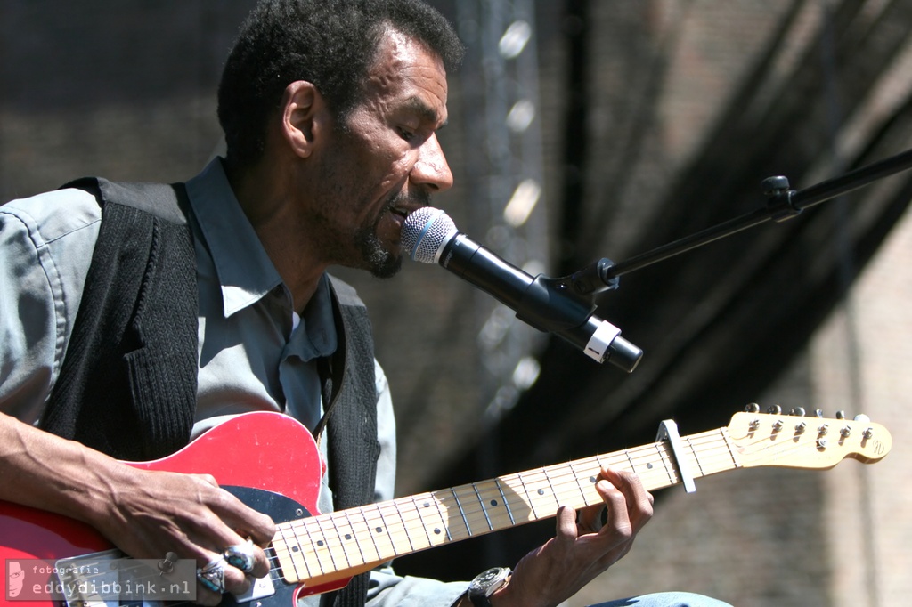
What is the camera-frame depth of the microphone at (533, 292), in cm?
451.7
